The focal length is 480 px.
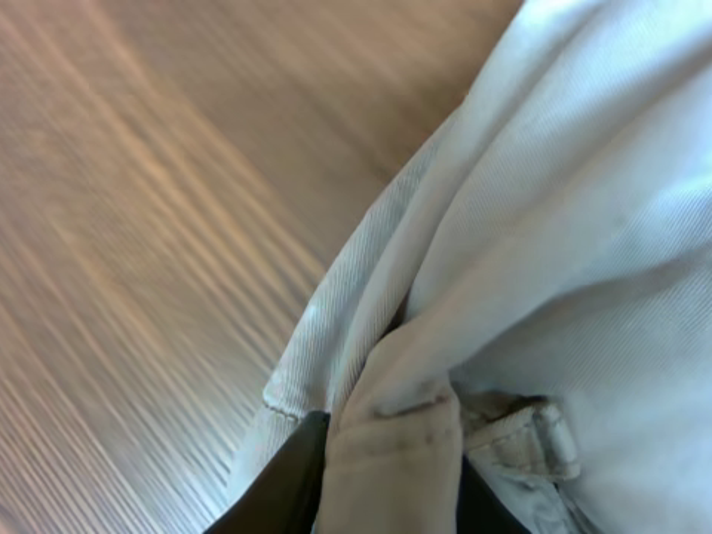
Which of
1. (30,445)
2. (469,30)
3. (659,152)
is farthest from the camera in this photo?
(30,445)

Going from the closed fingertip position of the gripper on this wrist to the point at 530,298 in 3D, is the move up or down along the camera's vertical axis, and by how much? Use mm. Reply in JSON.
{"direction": "up", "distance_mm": 25}

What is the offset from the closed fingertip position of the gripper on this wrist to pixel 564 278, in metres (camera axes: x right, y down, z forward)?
(0.057, -0.031, 0.040)

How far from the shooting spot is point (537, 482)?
14.3 cm

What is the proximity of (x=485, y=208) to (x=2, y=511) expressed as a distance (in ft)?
0.75

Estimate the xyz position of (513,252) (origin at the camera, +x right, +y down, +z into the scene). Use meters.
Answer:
(0.044, -0.004, 0.131)

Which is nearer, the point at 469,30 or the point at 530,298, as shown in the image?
the point at 530,298

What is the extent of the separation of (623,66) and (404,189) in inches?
2.87

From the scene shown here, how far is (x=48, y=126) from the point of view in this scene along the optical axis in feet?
0.66

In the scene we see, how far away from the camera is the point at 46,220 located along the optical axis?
0.20 metres

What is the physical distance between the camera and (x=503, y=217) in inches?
5.30

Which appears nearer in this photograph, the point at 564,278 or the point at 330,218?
the point at 564,278

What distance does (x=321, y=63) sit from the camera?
0.17m

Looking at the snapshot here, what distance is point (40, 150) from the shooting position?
0.655 ft

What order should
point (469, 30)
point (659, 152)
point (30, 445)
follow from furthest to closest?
point (30, 445)
point (469, 30)
point (659, 152)

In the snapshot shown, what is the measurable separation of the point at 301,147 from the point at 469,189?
0.07 meters

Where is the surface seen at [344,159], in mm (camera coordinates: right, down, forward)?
(-4, -38, 173)

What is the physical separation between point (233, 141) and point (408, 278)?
0.298ft

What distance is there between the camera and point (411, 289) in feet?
0.45

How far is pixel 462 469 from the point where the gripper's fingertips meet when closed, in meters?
0.03

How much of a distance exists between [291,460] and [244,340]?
0.11 m

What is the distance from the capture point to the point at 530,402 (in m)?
0.14

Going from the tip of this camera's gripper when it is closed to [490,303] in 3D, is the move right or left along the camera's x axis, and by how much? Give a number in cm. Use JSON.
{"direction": "right", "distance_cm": 3.3}

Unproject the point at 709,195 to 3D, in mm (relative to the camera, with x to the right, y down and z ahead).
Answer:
(102, -21, 134)

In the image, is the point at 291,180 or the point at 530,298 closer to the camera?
the point at 530,298

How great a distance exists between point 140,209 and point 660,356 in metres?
0.19

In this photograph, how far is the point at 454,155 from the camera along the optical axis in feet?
0.47
